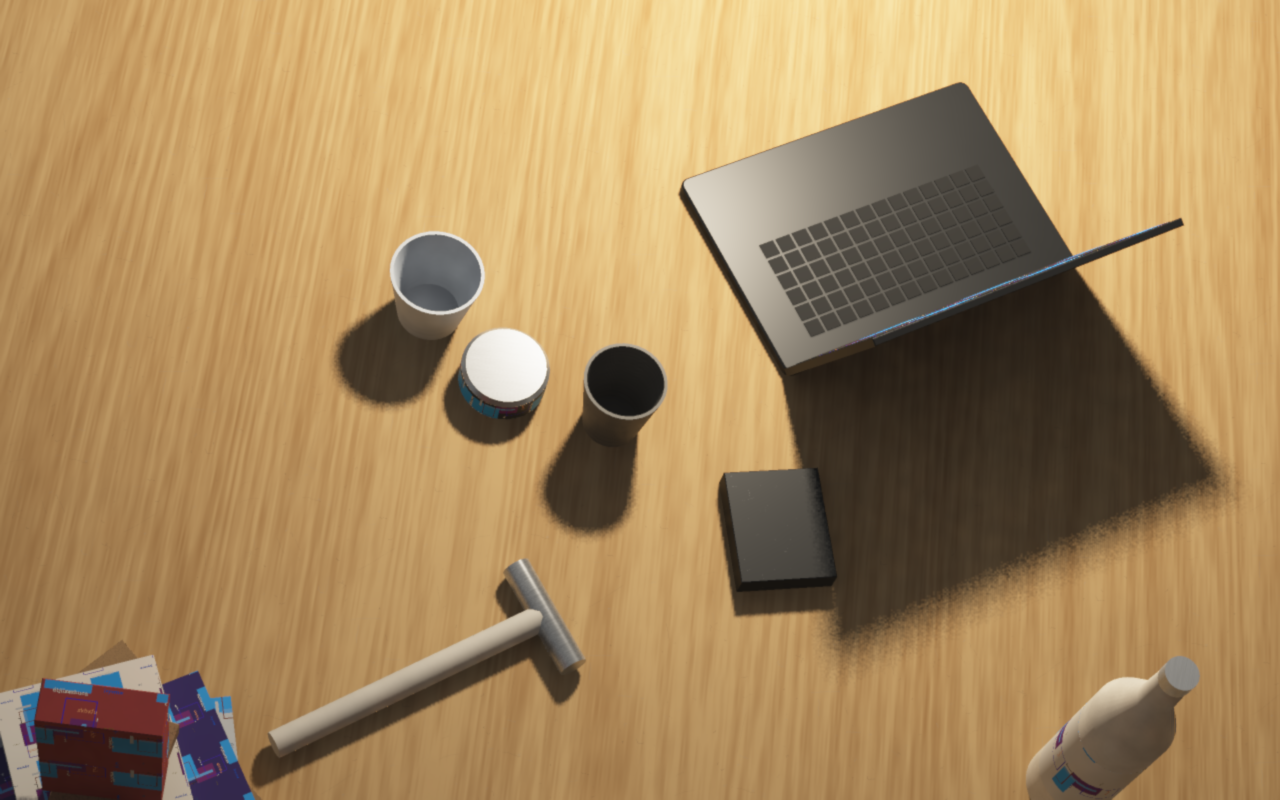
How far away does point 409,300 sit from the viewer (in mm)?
2445

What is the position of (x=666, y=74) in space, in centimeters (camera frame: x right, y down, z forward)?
(2.7, -33.7, 261.8)

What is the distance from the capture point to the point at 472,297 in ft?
7.86

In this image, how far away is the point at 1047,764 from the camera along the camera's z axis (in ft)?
7.49

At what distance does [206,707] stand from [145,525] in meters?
0.22

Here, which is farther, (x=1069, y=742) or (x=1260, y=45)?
(x=1260, y=45)

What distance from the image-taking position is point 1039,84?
2695mm

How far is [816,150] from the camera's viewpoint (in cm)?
259.4

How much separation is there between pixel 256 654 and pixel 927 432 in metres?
0.69

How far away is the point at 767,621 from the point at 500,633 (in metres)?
0.26

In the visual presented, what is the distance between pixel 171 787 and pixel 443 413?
0.48 m

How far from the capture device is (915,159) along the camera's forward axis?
2610 millimetres

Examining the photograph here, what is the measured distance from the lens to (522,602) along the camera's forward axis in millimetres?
2313

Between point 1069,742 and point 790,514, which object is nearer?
point 1069,742

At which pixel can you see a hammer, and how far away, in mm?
(445,663), 2265 mm

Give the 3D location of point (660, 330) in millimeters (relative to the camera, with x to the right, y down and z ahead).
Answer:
(20, -68, 2483)

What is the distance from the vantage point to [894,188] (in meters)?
2.59

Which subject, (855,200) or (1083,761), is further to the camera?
(855,200)
